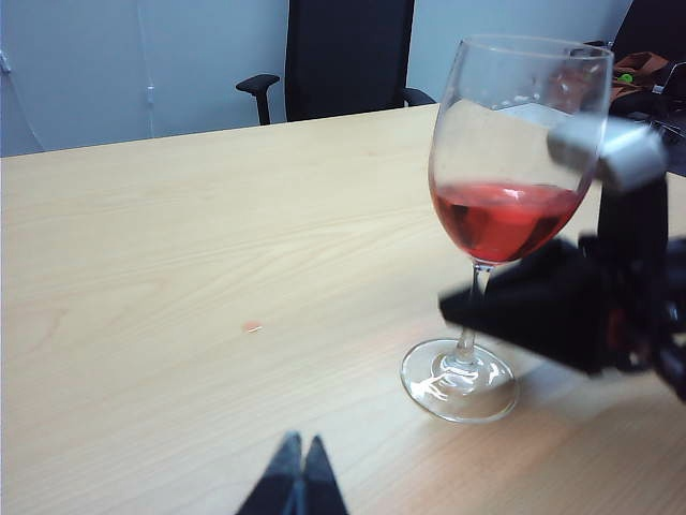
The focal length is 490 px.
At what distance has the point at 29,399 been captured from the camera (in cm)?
28.7

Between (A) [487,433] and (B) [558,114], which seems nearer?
(B) [558,114]

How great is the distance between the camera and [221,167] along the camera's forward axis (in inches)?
24.37

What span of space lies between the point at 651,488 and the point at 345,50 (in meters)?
1.764

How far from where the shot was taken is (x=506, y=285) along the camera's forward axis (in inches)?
11.06

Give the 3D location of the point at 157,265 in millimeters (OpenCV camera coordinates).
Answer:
(-167, 6, 417)

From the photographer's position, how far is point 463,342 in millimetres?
330

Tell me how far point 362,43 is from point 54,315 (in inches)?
64.81

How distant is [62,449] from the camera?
0.261 metres

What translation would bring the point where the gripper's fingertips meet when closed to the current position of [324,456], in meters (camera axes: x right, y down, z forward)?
(-0.006, 0.070, 0.171)

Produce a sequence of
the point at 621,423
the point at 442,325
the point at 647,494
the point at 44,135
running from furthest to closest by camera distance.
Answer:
the point at 44,135
the point at 442,325
the point at 621,423
the point at 647,494

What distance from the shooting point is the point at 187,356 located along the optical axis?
1.066 feet

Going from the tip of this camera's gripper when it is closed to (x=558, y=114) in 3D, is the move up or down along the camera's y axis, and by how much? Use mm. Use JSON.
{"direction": "up", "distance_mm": 97}

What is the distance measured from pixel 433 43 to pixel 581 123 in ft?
7.402

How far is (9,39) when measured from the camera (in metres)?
1.471

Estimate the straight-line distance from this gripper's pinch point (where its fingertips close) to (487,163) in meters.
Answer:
0.160

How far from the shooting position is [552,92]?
197mm

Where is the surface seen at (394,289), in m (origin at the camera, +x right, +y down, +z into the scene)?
(0.036, 0.025, 0.406)

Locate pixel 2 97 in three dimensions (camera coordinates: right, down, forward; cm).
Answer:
(-110.4, -51.1, 153.6)

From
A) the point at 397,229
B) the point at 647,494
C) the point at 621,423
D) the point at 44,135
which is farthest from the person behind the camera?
the point at 44,135

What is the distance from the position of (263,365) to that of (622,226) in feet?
0.746

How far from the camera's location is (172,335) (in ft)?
1.126

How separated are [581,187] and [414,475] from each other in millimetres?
167

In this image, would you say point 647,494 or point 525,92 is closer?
point 525,92

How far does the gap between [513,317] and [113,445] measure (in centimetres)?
23.0

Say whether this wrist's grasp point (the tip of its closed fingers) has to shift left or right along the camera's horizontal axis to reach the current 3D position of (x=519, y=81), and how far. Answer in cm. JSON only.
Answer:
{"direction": "right", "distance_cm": 7.7}
